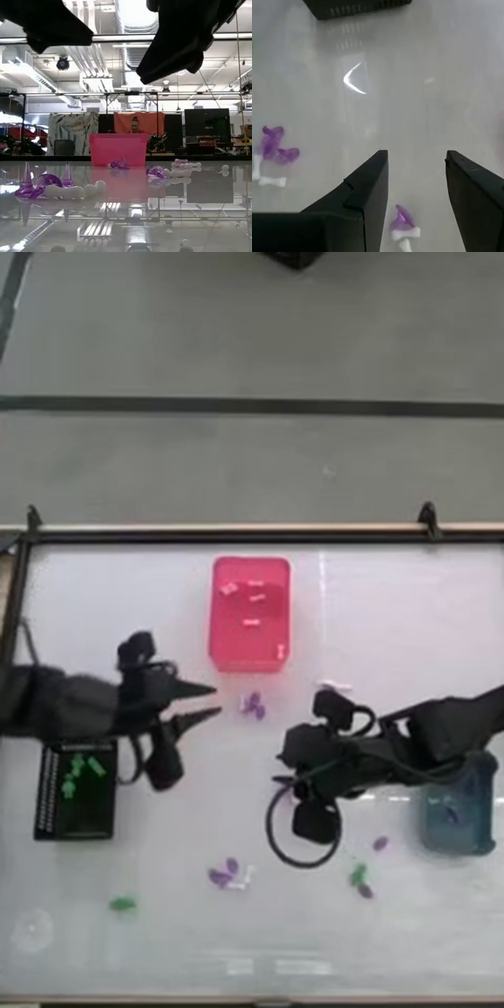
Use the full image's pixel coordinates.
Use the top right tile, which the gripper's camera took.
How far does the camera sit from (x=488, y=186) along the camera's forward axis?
7.0 centimetres

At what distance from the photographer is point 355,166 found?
23.7 centimetres

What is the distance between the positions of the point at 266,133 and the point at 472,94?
222mm

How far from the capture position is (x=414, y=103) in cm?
26.0

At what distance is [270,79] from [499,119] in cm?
26.3

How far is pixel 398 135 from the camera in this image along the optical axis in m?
0.246

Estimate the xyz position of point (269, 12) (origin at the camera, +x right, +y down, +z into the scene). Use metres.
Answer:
(-0.148, -0.158, 0.342)

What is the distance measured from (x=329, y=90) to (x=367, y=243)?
0.754 feet

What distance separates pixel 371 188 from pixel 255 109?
0.247 metres

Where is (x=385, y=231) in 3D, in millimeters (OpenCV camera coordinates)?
(7, 93, 211)

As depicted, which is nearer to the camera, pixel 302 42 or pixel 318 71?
pixel 318 71

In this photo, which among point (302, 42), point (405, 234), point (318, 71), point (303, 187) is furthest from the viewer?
point (302, 42)

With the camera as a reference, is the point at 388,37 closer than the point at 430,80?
No

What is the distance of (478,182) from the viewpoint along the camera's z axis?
0.073 m

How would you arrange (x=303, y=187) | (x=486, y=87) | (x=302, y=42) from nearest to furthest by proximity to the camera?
(x=303, y=187) → (x=486, y=87) → (x=302, y=42)

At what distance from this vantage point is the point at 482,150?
231 mm

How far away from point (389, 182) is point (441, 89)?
0.118 metres

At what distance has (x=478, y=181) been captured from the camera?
2.92 inches

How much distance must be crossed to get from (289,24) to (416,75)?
7.37 inches

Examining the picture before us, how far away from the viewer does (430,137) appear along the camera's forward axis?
24.2 cm

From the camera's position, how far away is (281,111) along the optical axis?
272 mm

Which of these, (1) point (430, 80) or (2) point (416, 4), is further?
(2) point (416, 4)

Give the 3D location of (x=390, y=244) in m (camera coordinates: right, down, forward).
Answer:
(0.011, 0.102, 0.206)
